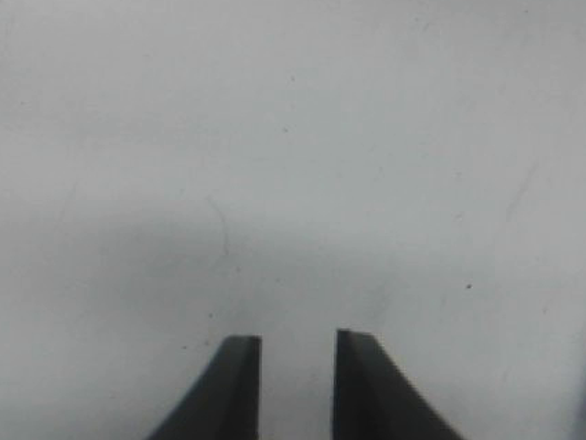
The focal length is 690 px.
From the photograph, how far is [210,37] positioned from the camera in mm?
209

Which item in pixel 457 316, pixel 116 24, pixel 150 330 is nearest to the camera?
pixel 116 24

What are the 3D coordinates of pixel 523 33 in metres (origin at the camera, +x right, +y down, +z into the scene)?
(0.078, -0.063, 0.234)

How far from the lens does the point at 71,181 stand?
0.208 meters

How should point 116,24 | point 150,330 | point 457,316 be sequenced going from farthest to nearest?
point 457,316, point 150,330, point 116,24

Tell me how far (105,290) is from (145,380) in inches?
1.33

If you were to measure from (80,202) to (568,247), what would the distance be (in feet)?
0.576

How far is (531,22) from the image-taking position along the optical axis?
23.4cm

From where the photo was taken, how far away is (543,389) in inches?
10.70

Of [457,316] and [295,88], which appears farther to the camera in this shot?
[457,316]

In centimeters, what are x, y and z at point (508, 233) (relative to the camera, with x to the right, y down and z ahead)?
(7.8, 0.5, 25.1)

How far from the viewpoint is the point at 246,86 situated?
215mm

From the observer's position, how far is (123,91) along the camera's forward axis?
0.206 meters

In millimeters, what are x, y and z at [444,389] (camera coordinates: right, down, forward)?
(57, 64, 260)

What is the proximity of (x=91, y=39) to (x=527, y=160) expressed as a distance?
15.3 centimetres

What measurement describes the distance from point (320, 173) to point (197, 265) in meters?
0.050

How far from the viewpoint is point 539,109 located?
243 mm

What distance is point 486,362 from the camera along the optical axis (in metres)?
0.262

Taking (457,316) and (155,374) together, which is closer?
(155,374)

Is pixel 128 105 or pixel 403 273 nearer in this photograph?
pixel 128 105

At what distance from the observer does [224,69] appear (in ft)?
0.695
